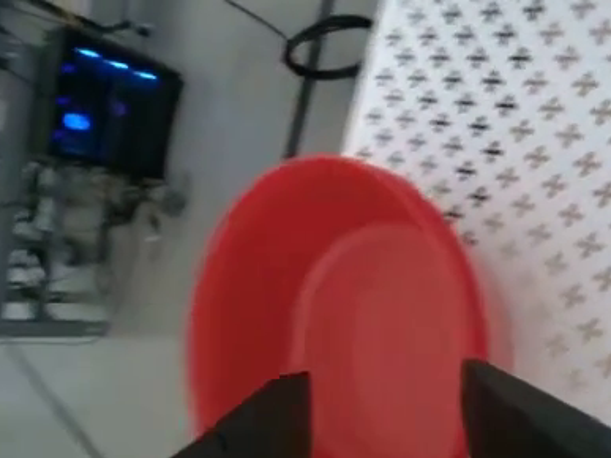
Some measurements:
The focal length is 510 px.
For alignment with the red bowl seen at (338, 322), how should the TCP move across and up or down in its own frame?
left 0.3 inches, then down 0.9 inches

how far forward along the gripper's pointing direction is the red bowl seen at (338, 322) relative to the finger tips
around 3.2 inches

